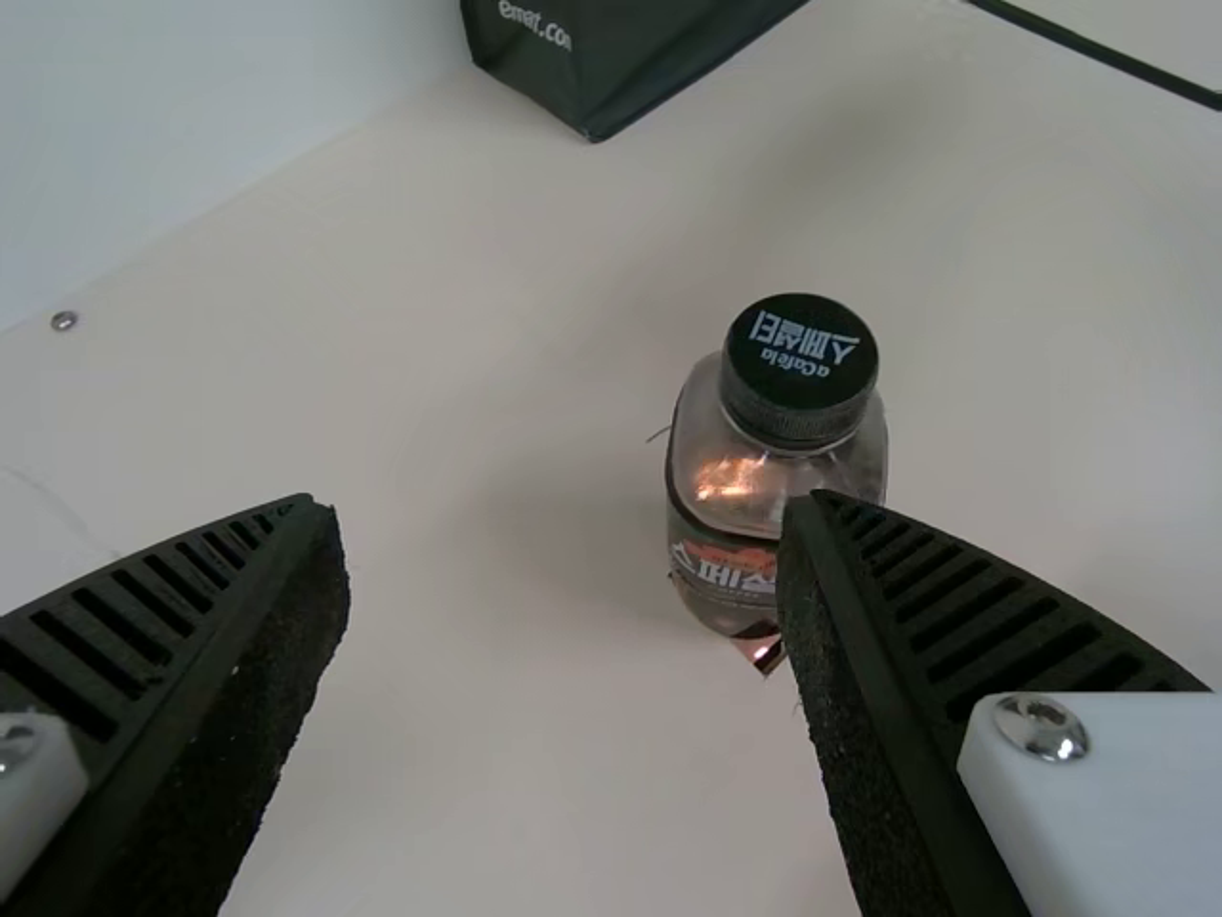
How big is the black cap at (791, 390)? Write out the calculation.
Real size ≈ 4.1 cm
Edge pixels: (776, 446), (818, 297)
Size in the image = √((818 - 776)² + (446 - 297)²) = 155 px
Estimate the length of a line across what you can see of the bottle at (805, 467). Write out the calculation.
Real size ≈ 6.5 cm
Edge pixels: (667, 467), (886, 467)
Size in the image = 886 - 667 = 219 px
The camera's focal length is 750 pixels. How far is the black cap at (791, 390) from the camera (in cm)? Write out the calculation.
Distance from the camera = focal length × real size / size in the image = 750 × 4.1 / 155 = 19.8 cm
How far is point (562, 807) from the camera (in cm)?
29.2
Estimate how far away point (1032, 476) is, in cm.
34.7
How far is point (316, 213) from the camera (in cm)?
46.3
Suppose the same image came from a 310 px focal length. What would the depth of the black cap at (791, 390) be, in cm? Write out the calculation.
Distance from the camera = focal length × real size / size in the image = 310 × 4.1 / 155 = 8.2 cm
